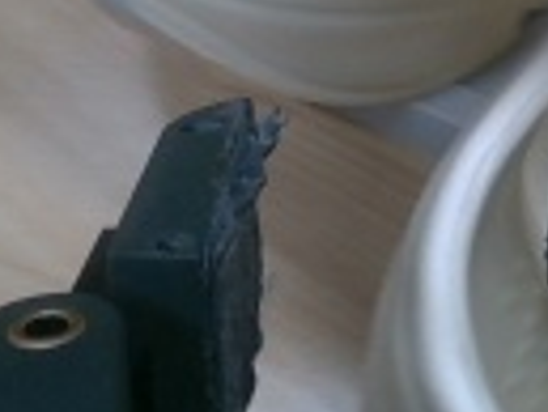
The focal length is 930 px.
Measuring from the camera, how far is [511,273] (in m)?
0.154

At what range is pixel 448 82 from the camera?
0.164 m

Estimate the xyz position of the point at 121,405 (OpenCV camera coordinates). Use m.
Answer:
(-0.010, 0.013, 0.064)

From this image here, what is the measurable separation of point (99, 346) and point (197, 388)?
11 mm

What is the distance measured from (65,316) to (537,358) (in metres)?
0.094

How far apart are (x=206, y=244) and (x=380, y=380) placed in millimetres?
87

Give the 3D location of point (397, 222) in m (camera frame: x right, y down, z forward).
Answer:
(0.023, 0.003, 0.171)

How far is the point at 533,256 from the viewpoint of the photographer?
6.18 inches

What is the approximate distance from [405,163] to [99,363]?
117mm

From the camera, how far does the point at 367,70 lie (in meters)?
0.156

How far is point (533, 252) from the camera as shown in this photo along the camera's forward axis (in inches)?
6.19

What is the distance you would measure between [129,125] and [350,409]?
7.3 centimetres

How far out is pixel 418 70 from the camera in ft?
0.519

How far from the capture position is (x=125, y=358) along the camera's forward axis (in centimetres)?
6.9

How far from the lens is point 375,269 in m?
0.167

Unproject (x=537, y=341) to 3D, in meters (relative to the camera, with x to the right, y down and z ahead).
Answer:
(0.043, 0.022, 0.149)

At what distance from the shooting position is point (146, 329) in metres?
0.076

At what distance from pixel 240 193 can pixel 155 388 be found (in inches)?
0.79
